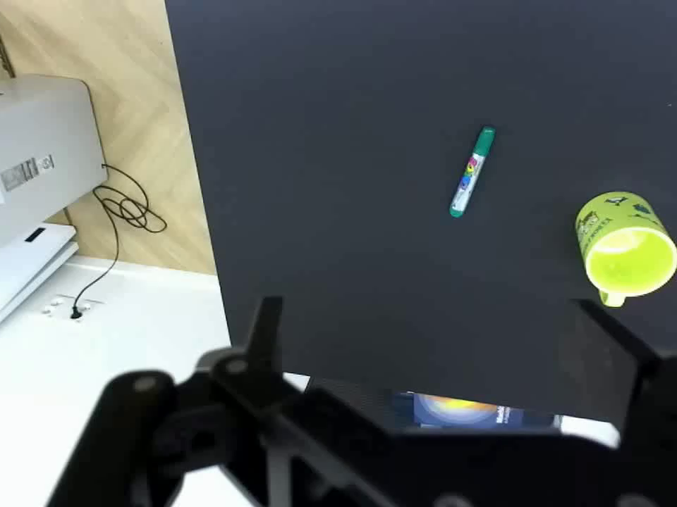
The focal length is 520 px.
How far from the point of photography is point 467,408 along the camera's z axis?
3.828 feet

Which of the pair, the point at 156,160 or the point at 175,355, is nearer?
the point at 175,355

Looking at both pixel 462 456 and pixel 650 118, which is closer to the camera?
pixel 462 456

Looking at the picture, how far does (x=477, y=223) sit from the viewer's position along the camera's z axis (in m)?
0.678

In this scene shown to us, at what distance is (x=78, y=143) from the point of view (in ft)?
5.228

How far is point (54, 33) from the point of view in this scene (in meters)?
1.538

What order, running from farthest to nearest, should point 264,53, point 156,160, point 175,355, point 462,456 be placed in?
point 156,160
point 175,355
point 264,53
point 462,456

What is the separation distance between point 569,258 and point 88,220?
5.621ft

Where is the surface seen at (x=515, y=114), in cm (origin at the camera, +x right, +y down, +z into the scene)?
(20.2, -16.0, 59.9)

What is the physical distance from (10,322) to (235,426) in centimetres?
182.6

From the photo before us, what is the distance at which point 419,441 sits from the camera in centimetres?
8.7

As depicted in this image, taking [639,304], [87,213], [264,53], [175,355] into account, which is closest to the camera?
[264,53]

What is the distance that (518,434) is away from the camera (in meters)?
0.097

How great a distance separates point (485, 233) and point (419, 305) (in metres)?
0.152

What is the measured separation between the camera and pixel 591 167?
23.97 inches

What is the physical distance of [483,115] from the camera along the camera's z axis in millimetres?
608

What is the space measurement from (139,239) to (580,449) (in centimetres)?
193.1

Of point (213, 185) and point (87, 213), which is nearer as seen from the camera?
point (213, 185)

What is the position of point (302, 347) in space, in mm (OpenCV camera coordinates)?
(-61, 158, 867)

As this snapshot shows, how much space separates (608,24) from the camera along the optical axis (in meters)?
0.533

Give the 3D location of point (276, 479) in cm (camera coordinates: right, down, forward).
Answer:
(-1.2, 4.3, 9.8)

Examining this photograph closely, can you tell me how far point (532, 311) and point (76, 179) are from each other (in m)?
1.439

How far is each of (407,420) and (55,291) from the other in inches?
50.40
